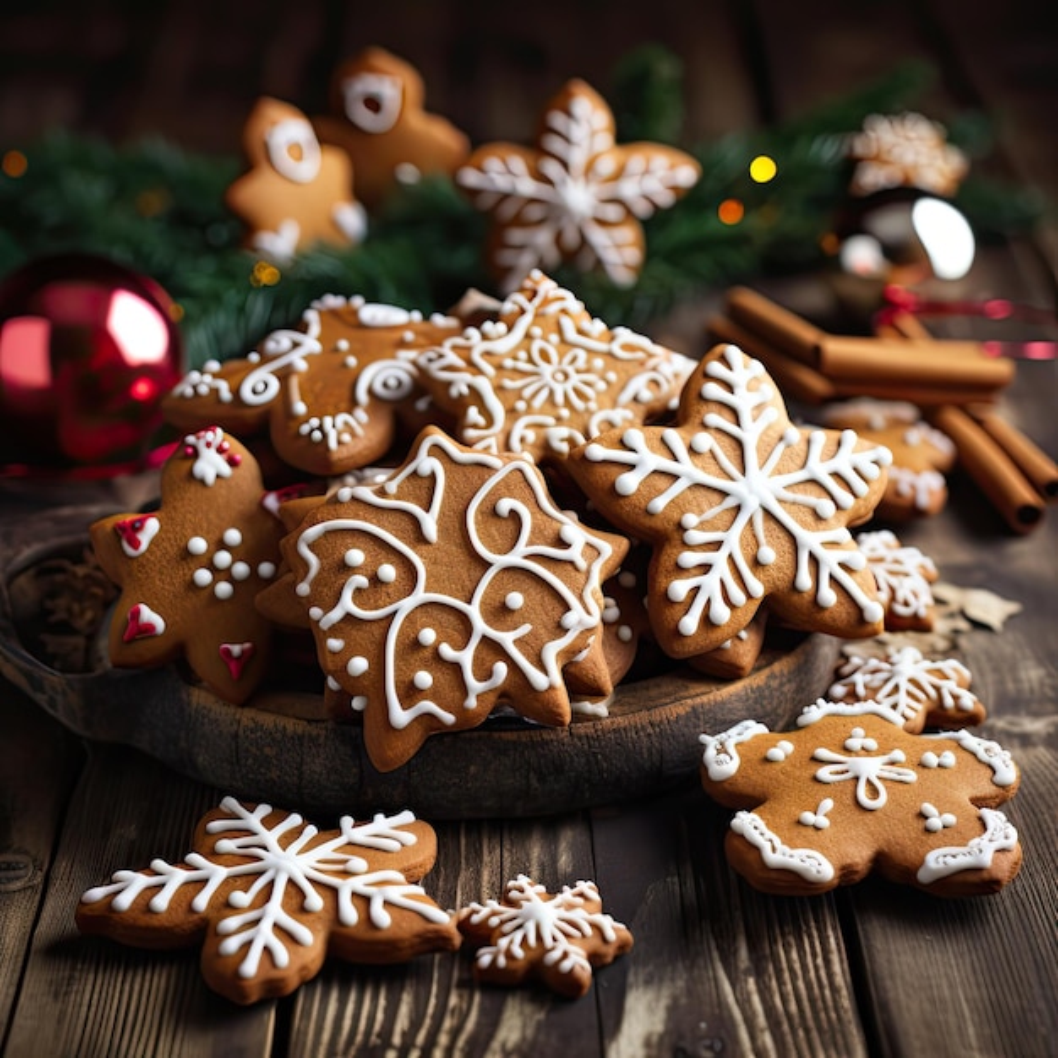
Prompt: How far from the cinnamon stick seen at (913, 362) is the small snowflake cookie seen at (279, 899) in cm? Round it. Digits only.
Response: 30

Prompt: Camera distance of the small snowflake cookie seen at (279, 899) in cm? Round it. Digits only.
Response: 52

